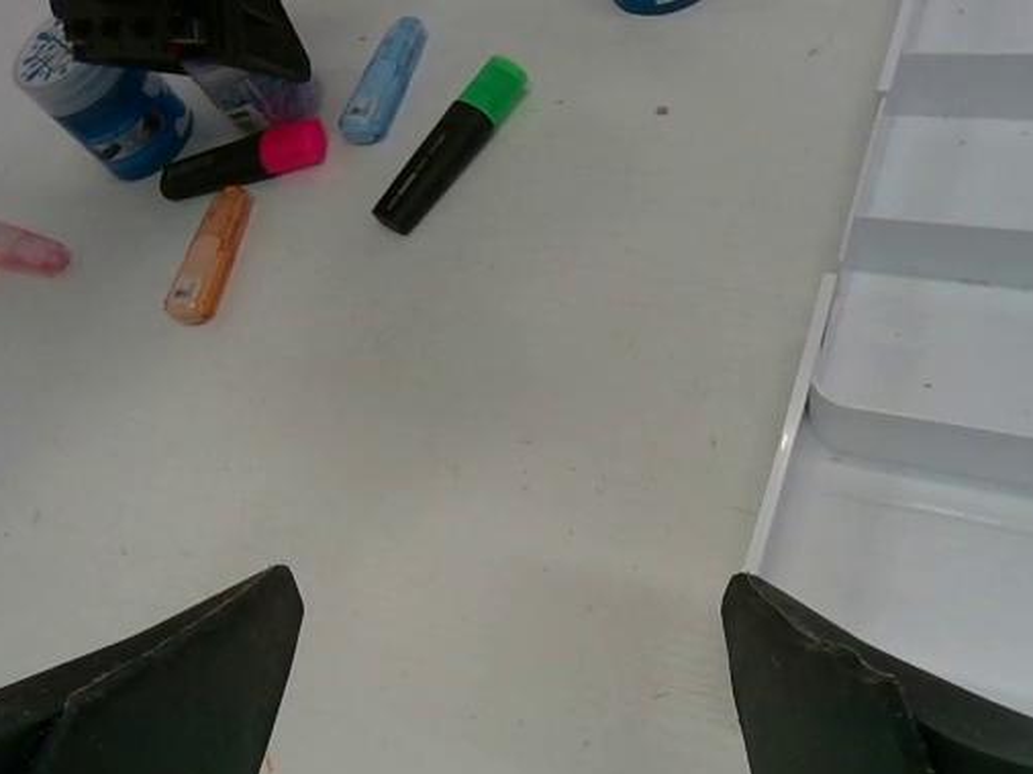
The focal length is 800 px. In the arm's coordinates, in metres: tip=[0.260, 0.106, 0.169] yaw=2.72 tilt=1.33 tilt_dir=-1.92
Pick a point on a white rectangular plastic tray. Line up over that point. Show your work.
White rectangular plastic tray: pixel (980, 499)
Spot straight below the gripper: (655, 723)
Gap right in the image ≈ 0.118 m
Gap up in the image ≈ 0.068 m
Image right, in the arm's axes = (cos(yaw), sin(yaw)) = (cos(2.72), sin(2.72)) = (-0.912, 0.409)
Image up, in the arm's axes = (-sin(yaw), cos(yaw)) = (-0.409, -0.912)
Move = gap right * image right + gap up * image up = 0.118 * (-0.912, 0.409) + 0.068 * (-0.409, -0.912) = (-0.135, -0.014) m
Goal = tip + move = (0.260, 0.106) + (-0.135, -0.014) = (0.125, 0.092) m
Length of the move = sqrt((-0.135)^2 + (-0.014)^2) = 0.136 m
Lined up already (within 0.02 m)? 0.136 >= 0.02, so no
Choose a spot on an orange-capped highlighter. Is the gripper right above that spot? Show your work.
Orange-capped highlighter: pixel (205, 270)
Spot straight below the gripper: (655, 723)
Gap right in the image ≈ -0.223 m
Gap up in the image ≈ 0.240 m
Image right, in the arm's axes = (cos(yaw), sin(yaw)) = (cos(2.72), sin(2.72)) = (-0.912, 0.409)
Image up, in the arm's axes = (-sin(yaw), cos(yaw)) = (-0.409, -0.912)
Move = gap right * image right + gap up * image up = -0.223 * (-0.912, 0.409) + 0.240 * (-0.409, -0.912) = (0.105, -0.310) m
Goal = tip + move = (0.260, 0.106) + (0.105, -0.310) = (0.365, -0.204) m
Length of the move = sqrt(0.105^2 + (-0.310)^2) = 0.327 m
Lined up (within 0.02 m)? 0.327 >= 0.02, so no
